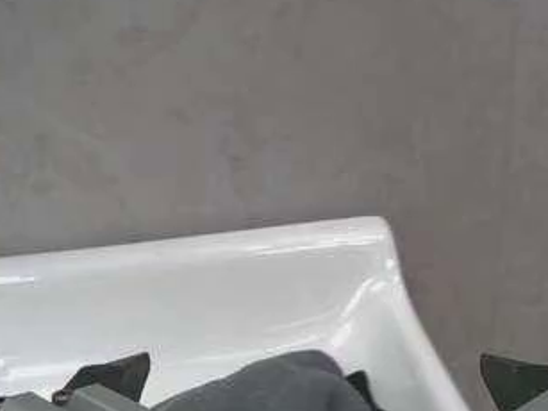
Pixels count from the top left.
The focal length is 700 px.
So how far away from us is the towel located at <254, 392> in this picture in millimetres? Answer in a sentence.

The range from the camera to the towel located at <254, 392> is 299 mm.

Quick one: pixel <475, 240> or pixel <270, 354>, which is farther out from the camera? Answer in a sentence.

As for pixel <270, 354> and pixel <475, 240>, the farther away is pixel <475, 240>.

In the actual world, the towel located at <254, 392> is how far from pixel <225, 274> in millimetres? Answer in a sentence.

The direct distance between the towel located at <254, 392> and pixel <225, 274> works out to 87 mm.

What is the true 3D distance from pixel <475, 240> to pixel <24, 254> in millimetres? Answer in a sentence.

Going straight from pixel <475, 240> to pixel <24, 254> covers 263 mm.

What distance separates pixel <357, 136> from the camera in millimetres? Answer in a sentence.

Seen from the camera, pixel <357, 136> lies at a depth of 384 mm.

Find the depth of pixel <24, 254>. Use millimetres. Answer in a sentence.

The range from the camera to pixel <24, 254> is 379 mm.

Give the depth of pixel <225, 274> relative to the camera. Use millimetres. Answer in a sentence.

From the lens, pixel <225, 274> is about 373 mm away.

